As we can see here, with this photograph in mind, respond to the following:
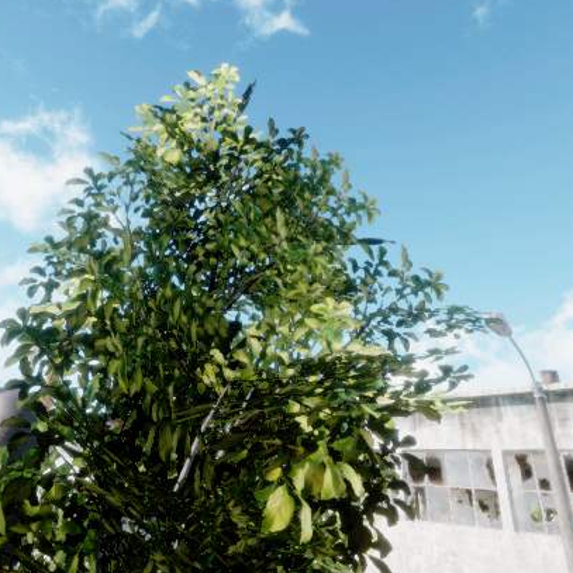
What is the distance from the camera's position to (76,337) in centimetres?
223

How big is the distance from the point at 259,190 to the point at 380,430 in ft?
10.0

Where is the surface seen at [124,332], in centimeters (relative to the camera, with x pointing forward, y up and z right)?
(180, -18, -67)

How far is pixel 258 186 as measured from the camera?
4.35 m

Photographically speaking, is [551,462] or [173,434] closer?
[173,434]

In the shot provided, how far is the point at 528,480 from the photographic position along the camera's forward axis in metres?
34.6

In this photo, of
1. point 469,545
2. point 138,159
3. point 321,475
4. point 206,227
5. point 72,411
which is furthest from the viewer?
point 469,545

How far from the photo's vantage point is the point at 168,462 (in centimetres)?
194

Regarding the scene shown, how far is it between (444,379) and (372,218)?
82.8 inches

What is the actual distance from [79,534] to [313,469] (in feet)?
4.76

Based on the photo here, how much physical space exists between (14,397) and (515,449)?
1877 cm

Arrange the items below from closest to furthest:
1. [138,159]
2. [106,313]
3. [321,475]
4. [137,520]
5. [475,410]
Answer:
[137,520], [106,313], [321,475], [138,159], [475,410]

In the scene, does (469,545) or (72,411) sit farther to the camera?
(469,545)

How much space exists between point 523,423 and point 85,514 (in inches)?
744

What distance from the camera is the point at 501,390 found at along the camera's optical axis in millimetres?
18966

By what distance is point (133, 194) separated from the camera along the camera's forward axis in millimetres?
3603

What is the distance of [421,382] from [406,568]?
20.7 m

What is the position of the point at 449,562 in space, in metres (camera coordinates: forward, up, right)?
(18.59, -9.93, 5.78)

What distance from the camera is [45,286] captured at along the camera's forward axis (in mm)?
3843

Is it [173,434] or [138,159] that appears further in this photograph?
[138,159]

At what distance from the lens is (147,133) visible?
511cm

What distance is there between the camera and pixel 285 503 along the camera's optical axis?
2204 millimetres

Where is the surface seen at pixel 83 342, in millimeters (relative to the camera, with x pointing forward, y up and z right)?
(2245, -281, -1049)
